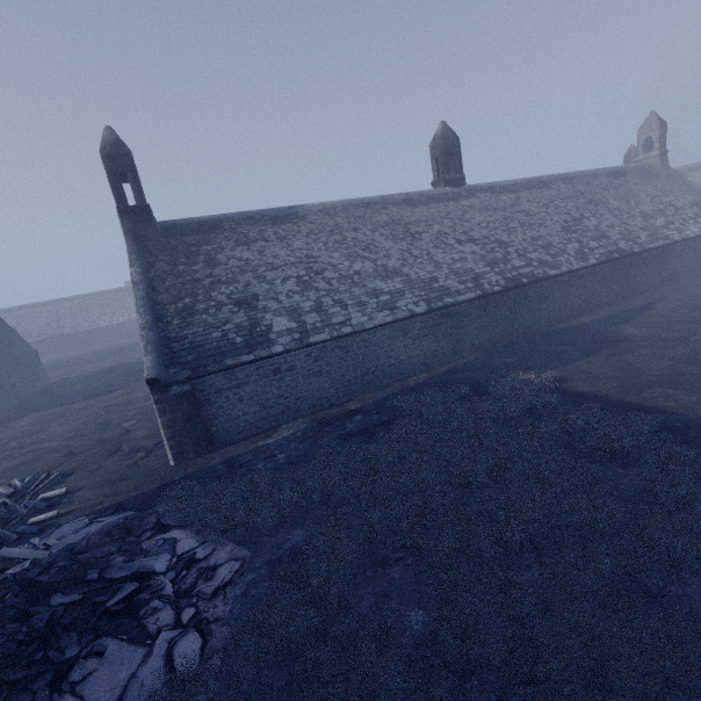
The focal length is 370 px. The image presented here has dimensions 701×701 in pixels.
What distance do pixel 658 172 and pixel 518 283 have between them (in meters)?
25.1

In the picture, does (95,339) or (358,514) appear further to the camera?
(95,339)

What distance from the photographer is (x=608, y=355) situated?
1525 cm

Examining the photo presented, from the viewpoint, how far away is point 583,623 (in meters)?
5.07

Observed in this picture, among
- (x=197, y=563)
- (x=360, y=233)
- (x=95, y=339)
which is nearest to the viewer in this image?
(x=197, y=563)

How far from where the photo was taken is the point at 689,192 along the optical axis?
101 feet

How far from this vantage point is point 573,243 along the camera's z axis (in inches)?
896

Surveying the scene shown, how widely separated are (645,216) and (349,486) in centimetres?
3019

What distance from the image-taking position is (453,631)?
17.7ft

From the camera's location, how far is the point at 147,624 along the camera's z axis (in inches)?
259

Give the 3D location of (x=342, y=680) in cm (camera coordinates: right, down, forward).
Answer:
(-10, 444, 496)

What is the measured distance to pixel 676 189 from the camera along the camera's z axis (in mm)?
30464

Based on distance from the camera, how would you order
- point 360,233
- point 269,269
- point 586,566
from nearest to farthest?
1. point 586,566
2. point 269,269
3. point 360,233

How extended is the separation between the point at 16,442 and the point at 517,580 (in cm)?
2375

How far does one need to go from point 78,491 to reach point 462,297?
17.1 m

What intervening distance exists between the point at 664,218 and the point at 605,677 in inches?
1283

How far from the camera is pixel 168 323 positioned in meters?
14.2

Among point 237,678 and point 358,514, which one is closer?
point 237,678

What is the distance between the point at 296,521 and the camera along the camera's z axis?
8241mm

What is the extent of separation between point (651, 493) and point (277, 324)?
40.6ft

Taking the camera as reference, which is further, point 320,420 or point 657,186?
point 657,186

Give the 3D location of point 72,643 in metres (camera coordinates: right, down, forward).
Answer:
(-4.61, 4.86, 6.12)

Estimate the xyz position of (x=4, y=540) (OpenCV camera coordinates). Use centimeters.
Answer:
(-949, 520, 1014)
